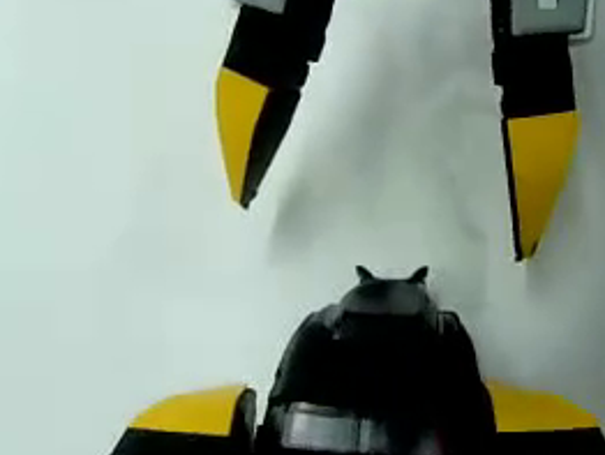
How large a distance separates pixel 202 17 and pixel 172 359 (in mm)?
201

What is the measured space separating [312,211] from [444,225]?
55 millimetres

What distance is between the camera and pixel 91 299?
20.5 centimetres

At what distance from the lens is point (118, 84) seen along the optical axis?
0.26 meters

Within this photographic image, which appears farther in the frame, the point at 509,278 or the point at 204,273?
the point at 204,273

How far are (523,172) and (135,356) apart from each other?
0.531 ft

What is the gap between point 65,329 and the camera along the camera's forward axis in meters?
0.20

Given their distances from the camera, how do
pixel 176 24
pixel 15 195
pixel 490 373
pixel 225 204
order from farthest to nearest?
pixel 176 24
pixel 15 195
pixel 225 204
pixel 490 373

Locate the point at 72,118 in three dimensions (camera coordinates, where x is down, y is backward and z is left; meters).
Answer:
(-0.058, -0.257, 0.135)

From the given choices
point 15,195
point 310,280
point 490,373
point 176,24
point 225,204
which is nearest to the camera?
point 490,373

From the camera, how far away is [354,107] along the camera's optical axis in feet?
0.74

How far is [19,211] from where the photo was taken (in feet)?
0.77

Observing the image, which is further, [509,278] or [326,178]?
[326,178]

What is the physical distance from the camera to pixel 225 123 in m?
0.17

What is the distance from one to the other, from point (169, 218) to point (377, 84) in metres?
0.12

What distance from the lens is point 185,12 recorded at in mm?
282

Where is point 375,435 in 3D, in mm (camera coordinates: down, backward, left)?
(37, -81, -12)

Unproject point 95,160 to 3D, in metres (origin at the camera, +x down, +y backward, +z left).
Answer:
(-0.032, -0.239, 0.109)

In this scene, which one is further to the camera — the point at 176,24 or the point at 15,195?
the point at 176,24

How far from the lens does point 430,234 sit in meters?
0.19

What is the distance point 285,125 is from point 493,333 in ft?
0.36

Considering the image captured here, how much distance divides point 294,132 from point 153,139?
2.90 inches

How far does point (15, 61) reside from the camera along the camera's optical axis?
29.9cm
